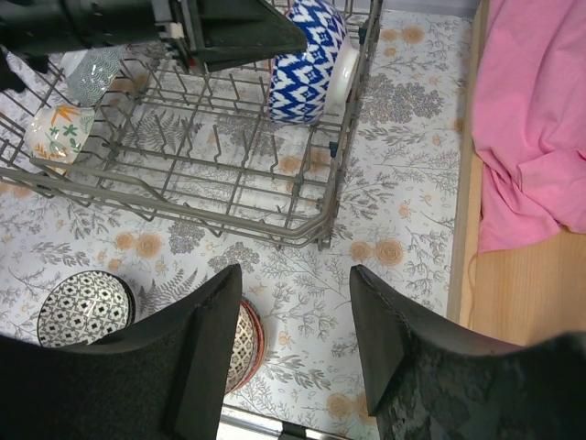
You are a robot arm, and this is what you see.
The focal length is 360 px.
Tell me how far into the scene the point at (392, 202) sits, measured from the camera.
A) 53.0 centimetres
B) 82.8 centimetres
-> A) 53.0 centimetres
From this vantage point, how far off is the point at (211, 323)?
A) 10.0 centimetres
B) 21.7 centimetres
-> A) 10.0 centimetres
closer to camera: the point at (108, 32) or the point at (478, 153)?
A) the point at (108, 32)
B) the point at (478, 153)
-> A) the point at (108, 32)
Seen from the camera, which is farther off, the point at (361, 195) or the point at (294, 408)?
A) the point at (294, 408)
B) the point at (361, 195)
-> B) the point at (361, 195)
So how far away from us is the point at (406, 220) in this picture?
A) 83.0 centimetres
B) 51.8 centimetres
-> B) 51.8 centimetres
How far apart, point to point, are the point at (108, 32) and the point at (361, 195)?
A) 81.3 centimetres
B) 38.3 centimetres
-> B) 38.3 centimetres
How far off is the point at (392, 202) from the point at (211, 323)?
A) 46.4 centimetres
B) 70.9 centimetres
C) 30.4 centimetres
-> A) 46.4 centimetres
Measure the point at (406, 220) to the point at (478, 153), straight line.
A) 26.1 centimetres
B) 6.4 centimetres
C) 12.9 centimetres
D) 3.2 centimetres
-> C) 12.9 centimetres
